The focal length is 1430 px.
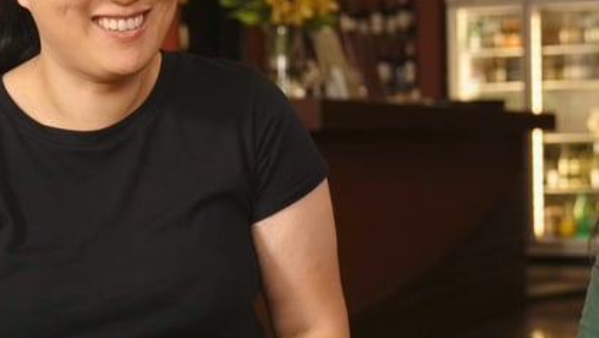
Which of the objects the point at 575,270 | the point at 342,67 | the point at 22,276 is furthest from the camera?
the point at 575,270

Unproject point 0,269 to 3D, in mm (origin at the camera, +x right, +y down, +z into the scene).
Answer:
(-380, 128, 1843)

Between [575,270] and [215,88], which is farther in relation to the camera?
[575,270]

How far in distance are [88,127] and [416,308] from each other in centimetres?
503

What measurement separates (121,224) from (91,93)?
195mm

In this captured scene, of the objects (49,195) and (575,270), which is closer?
(49,195)

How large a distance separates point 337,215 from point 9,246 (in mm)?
3861

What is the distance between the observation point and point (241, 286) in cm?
193

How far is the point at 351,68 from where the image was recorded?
625 cm

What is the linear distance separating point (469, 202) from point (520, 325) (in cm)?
84

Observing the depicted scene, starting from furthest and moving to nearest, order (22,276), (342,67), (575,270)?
(575,270) → (342,67) → (22,276)

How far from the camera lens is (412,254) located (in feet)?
21.5

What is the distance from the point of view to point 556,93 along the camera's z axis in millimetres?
11371

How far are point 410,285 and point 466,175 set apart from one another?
0.88m

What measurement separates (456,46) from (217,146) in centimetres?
965

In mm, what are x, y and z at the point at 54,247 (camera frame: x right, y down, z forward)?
(-315, 101, 1856)

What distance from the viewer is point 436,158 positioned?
22.4ft

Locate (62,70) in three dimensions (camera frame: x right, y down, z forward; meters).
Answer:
(-0.32, -0.13, 1.95)

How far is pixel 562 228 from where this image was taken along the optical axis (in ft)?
36.9

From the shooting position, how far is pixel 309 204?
6.59 feet

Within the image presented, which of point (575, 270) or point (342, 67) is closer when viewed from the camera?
point (342, 67)

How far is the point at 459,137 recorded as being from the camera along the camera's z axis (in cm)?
726

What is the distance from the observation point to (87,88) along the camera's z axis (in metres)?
1.95
